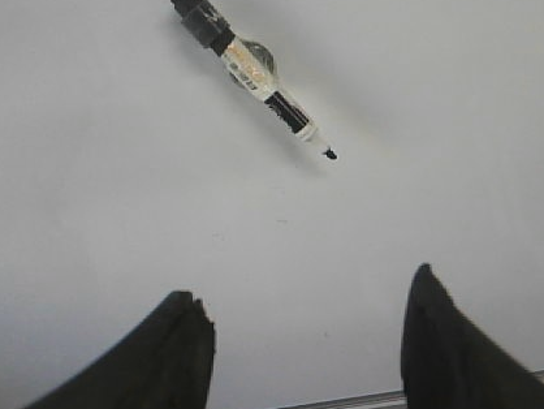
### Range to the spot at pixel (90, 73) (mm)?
It's 406 mm away.

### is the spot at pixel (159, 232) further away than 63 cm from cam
No.

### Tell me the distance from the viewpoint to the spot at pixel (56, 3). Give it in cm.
Approximately 39.0 cm.

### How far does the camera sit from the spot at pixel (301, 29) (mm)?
Estimated at 396 mm.

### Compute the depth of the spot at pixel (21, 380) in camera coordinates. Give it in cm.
I'd estimate 48.7 cm.

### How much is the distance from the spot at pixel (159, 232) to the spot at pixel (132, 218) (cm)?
Somewhere around 2.1 cm.

